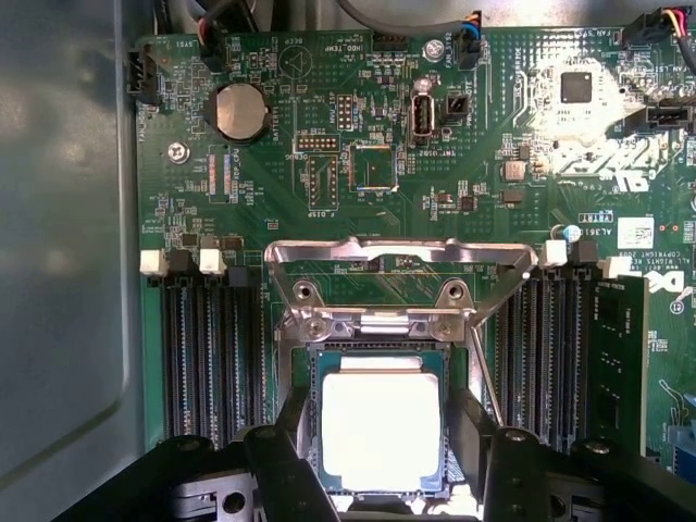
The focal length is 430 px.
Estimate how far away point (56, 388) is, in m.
0.121
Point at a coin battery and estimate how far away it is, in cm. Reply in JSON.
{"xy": [240, 112], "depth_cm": 15.4}
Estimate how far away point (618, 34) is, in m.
0.154
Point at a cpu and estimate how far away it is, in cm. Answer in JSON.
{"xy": [381, 430], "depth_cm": 15.5}
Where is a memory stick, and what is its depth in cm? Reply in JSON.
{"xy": [620, 360], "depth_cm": 13.7}
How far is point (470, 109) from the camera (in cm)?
15.6
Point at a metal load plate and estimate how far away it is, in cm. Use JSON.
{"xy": [397, 273], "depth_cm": 16.0}
